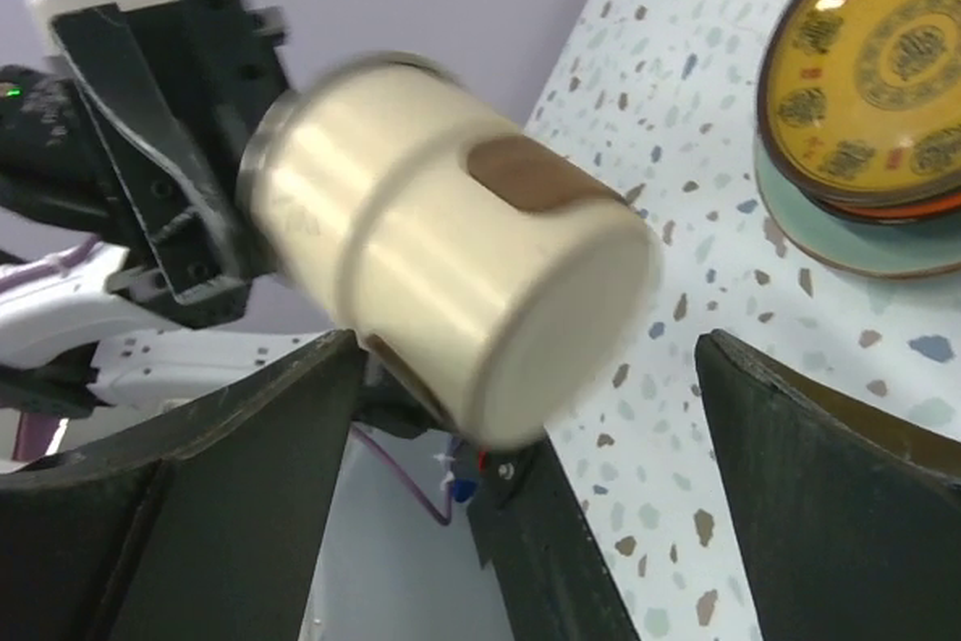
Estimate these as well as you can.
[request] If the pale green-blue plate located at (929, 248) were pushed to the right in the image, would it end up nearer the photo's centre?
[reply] no
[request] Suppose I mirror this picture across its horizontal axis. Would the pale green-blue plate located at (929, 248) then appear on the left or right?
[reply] right
